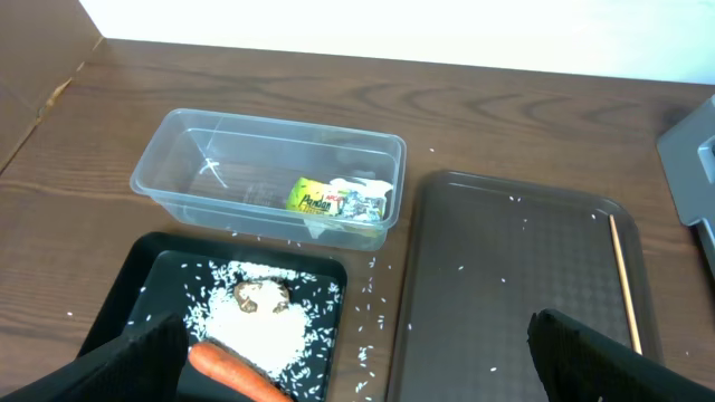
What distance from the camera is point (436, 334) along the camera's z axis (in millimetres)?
432

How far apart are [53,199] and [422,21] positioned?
0.634 metres

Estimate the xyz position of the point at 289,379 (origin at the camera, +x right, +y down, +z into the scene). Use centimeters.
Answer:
(-7.9, 20.0, 40.6)

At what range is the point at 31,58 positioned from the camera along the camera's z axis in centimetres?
57.5

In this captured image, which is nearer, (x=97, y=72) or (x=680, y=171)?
(x=680, y=171)

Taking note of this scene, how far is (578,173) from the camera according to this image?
0.552 metres

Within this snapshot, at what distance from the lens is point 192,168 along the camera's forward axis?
1.743 feet

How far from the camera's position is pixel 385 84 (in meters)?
0.644

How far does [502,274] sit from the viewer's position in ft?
1.539

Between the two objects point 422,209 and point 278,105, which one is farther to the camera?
point 278,105

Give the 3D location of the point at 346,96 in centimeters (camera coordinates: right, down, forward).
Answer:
(-2.4, -18.1, 62.8)

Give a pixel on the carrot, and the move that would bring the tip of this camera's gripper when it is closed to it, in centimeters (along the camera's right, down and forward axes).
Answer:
(229, 374), offset (-14.1, 15.4, 29.5)

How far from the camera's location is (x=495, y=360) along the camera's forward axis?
41.8cm

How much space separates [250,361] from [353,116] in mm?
394

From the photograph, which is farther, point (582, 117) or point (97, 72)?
point (97, 72)

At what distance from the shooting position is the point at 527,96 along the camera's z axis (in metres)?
0.632

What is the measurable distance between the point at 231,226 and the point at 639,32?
2.306ft

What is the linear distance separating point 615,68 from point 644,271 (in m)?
0.381

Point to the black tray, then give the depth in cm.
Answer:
(146,280), 45.9 cm

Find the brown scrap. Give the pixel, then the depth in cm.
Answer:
(263, 295), 43.0 cm
